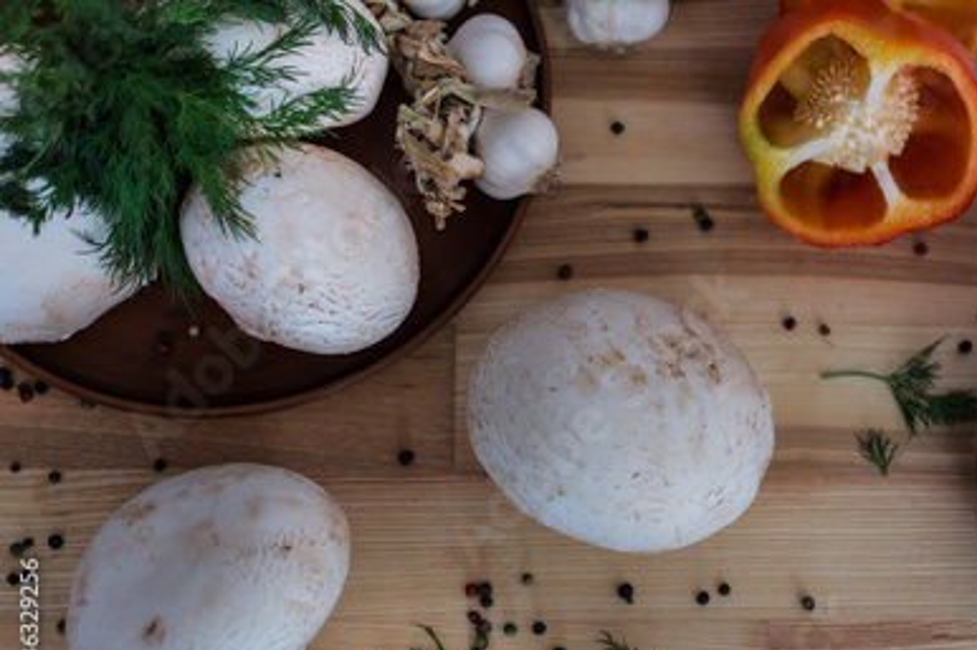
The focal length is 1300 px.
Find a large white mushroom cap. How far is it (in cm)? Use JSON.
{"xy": [621, 421], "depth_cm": 37.5}
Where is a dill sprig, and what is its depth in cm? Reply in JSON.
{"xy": [922, 393], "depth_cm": 45.2}
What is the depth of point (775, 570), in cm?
45.2
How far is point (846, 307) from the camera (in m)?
0.457
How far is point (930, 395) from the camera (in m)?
0.454
